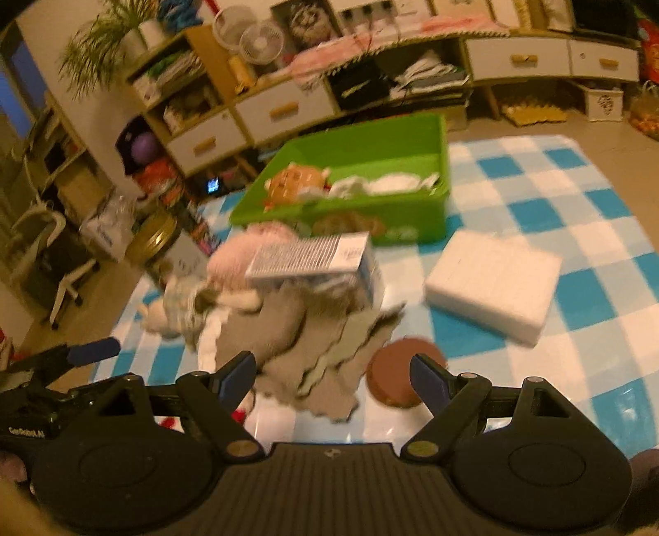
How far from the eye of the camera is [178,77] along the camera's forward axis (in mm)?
907

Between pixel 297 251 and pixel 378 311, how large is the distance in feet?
0.275

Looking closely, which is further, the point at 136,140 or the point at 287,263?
the point at 136,140

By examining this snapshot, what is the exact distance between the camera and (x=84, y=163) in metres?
1.446

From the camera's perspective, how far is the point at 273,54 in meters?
0.969

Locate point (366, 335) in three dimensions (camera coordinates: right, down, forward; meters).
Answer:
(0.028, 0.039, 0.241)

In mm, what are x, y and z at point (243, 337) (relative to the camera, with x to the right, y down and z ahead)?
(-74, 42, 250)

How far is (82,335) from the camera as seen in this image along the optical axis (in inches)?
49.42

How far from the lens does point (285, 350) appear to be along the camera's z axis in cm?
25.2

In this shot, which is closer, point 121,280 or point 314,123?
point 314,123

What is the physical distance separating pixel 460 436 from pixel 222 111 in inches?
52.82

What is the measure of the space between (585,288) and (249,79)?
55.32 inches

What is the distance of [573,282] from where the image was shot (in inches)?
8.17

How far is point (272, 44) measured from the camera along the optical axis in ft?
3.054

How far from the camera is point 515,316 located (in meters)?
0.184

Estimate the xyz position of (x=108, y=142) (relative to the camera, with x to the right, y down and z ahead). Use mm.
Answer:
(-1383, -898, 1372)

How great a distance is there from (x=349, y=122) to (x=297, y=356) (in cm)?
114.1

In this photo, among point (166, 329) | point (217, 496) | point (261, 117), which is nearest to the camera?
point (217, 496)

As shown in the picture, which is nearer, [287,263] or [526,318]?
[526,318]

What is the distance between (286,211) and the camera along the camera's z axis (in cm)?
31.4

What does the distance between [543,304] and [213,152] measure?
4.507 feet

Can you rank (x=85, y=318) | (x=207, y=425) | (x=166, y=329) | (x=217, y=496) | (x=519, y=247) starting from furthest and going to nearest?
1. (x=85, y=318)
2. (x=166, y=329)
3. (x=519, y=247)
4. (x=207, y=425)
5. (x=217, y=496)

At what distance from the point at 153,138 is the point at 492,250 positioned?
154.4 cm
